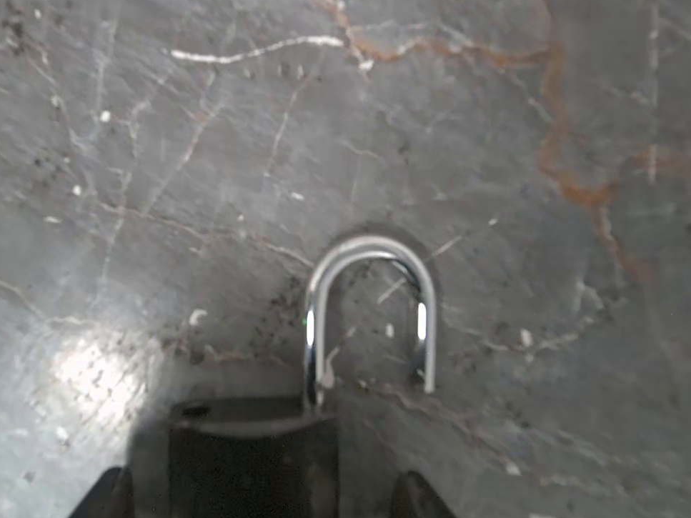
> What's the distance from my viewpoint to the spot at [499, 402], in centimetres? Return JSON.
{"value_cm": 10.6}
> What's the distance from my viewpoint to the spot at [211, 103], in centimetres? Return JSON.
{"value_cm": 8.8}
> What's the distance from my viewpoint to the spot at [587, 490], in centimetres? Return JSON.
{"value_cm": 11.1}
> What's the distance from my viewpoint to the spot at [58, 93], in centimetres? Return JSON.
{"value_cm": 8.3}
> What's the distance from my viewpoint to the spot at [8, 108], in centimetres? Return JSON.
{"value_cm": 8.2}
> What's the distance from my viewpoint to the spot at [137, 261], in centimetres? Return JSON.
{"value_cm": 9.0}
